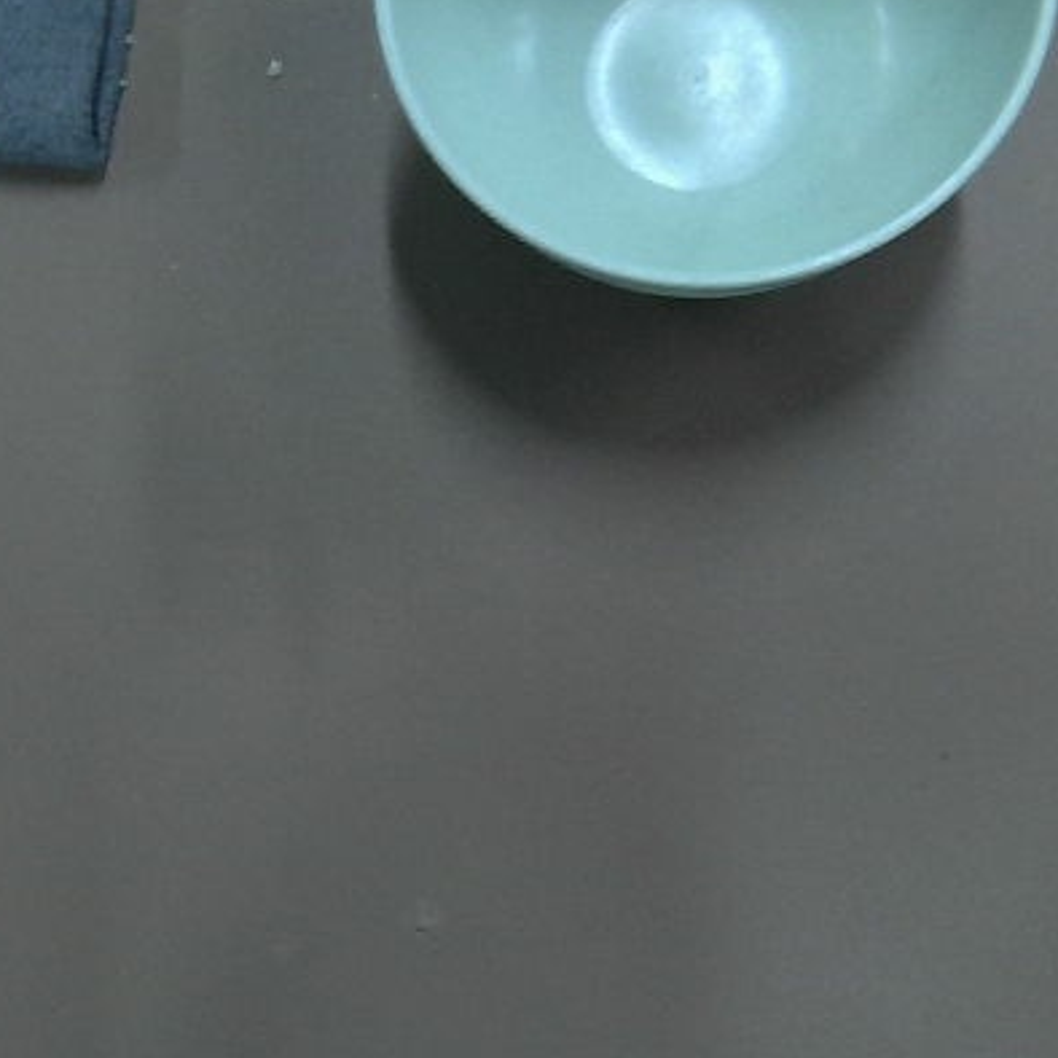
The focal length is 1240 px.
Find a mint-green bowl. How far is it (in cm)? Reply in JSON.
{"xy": [694, 95], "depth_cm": 29.3}
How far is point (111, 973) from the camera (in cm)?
29.5
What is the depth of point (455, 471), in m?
0.297
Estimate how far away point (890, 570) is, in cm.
28.7
